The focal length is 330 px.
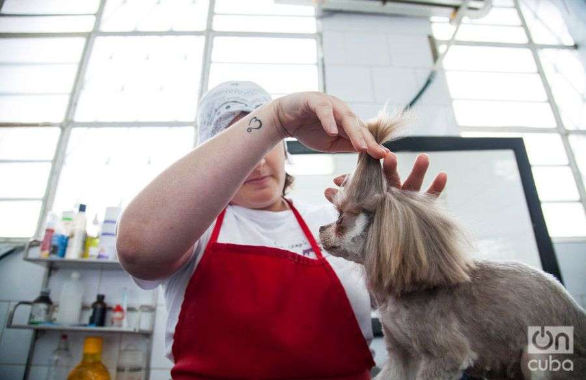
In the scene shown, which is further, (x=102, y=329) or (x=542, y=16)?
(x=542, y=16)

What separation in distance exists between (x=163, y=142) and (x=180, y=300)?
1.74 m

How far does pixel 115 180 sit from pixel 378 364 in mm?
1921

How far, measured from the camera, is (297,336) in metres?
0.75

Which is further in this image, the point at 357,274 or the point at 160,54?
the point at 160,54

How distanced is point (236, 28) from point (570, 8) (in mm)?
2897

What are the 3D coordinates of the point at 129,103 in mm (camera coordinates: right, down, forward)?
(-1246, -662, 2477)

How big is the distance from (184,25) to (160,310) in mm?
2291

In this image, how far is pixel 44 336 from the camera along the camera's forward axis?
1.79 metres

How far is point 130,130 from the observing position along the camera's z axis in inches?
93.0

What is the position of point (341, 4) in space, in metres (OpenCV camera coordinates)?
(0.38, -1.46, 2.55)

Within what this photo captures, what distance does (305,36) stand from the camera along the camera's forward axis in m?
2.72

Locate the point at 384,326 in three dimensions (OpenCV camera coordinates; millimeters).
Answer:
(142, 212, 506)

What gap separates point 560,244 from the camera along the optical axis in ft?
6.88

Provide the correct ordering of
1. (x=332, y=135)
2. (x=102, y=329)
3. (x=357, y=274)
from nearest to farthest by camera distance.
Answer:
(x=332, y=135), (x=357, y=274), (x=102, y=329)

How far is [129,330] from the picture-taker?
64.5 inches

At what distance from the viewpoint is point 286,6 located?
2893 mm

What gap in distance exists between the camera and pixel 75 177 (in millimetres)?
2188

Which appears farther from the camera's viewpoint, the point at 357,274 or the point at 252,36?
the point at 252,36

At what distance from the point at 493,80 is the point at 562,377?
9.61ft

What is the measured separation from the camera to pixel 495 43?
2.92 m

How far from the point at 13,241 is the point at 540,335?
2.60m

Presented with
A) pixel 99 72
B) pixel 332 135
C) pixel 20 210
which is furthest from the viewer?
pixel 99 72
